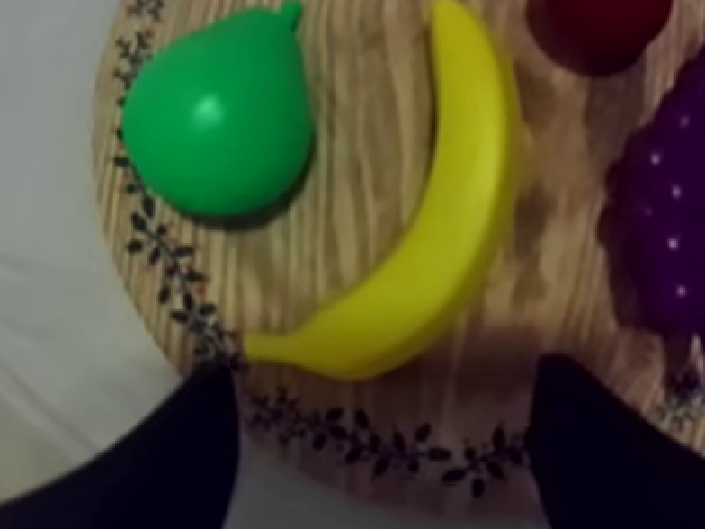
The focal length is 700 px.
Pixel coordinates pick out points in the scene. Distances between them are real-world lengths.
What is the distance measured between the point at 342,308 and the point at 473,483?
86mm

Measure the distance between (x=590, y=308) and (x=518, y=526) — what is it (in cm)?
9.3

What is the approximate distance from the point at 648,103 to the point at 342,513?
0.210 metres

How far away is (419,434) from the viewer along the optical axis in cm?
26.3

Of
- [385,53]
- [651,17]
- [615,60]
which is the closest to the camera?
[651,17]

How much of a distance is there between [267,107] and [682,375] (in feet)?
0.606

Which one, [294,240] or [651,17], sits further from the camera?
[294,240]

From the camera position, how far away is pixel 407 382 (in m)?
0.267

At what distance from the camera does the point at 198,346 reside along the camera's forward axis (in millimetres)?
276

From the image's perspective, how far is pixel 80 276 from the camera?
0.300 metres

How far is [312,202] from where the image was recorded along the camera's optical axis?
0.278 metres

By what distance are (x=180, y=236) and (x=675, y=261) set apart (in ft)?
0.619

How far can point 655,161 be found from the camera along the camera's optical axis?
221mm

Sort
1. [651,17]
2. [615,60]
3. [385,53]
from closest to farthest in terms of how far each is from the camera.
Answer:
[651,17] < [615,60] < [385,53]

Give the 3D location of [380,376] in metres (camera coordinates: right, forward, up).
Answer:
(0.011, 0.268, -0.044)

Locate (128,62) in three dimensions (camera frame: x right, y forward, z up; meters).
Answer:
(-0.097, 0.280, 0.087)

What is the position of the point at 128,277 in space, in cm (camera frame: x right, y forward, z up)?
(-9.3, 28.0, -0.6)

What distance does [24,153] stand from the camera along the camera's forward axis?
12.08 inches

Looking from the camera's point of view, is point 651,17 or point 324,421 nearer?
point 651,17

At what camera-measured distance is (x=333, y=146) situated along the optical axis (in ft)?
0.911

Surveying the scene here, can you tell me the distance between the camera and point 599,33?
0.227 m

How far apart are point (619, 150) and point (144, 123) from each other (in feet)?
0.587

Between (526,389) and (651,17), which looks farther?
(526,389)
